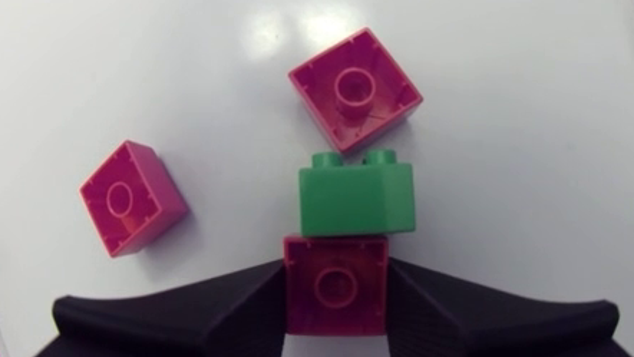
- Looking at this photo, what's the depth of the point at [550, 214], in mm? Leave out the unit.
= 111
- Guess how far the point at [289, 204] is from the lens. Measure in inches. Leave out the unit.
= 4.7
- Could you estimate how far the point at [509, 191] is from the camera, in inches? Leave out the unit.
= 4.5
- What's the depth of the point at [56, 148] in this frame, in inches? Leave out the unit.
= 5.2
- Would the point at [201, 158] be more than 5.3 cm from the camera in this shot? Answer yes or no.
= Yes.
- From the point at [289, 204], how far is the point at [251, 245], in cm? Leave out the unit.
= 2.2
